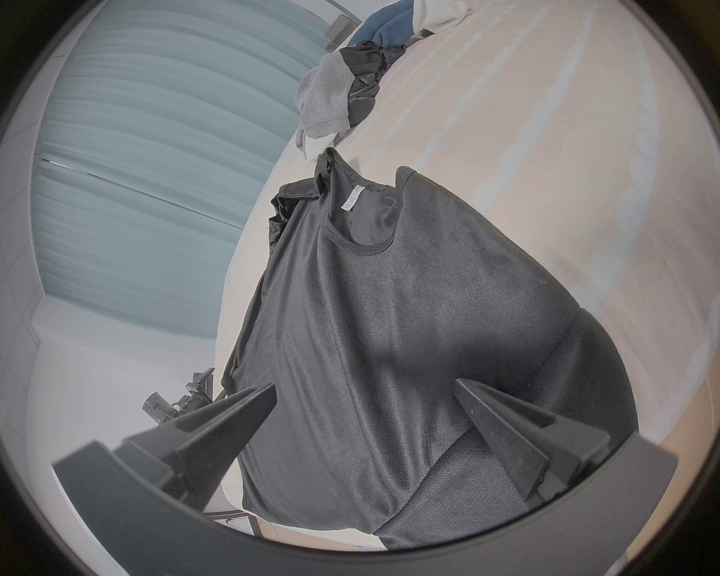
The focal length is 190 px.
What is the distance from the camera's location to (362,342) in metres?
0.138

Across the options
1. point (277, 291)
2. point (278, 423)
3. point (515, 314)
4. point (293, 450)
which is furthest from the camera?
point (277, 291)

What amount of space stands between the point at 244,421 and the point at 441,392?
0.093 metres

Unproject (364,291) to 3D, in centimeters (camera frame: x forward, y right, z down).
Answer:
(15.4, 0.4, 0.3)

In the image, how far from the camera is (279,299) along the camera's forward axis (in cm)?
27.3

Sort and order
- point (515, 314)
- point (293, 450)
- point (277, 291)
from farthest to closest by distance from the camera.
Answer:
point (277, 291) > point (293, 450) > point (515, 314)

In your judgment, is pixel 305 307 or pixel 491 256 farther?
pixel 305 307

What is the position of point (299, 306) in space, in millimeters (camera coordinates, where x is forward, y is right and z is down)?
(230, -73, 23)

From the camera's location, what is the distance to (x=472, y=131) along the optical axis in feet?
0.364

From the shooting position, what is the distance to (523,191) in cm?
8.1

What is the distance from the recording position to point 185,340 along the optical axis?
184.8 cm

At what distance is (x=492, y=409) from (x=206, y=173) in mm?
1759

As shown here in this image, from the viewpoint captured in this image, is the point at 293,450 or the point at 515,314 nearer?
the point at 515,314

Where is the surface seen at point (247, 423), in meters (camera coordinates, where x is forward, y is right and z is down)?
(0.064, -0.046, 0.056)

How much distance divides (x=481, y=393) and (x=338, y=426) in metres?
0.116

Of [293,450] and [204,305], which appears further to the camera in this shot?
[204,305]

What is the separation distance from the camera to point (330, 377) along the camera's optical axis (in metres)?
0.157

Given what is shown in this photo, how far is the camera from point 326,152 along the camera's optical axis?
20.4cm

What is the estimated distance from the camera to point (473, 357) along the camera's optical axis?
83mm

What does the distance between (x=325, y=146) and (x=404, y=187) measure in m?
0.264

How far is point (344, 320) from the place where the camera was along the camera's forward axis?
152 mm

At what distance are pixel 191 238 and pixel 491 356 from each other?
1959 millimetres

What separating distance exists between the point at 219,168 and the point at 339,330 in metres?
1.626
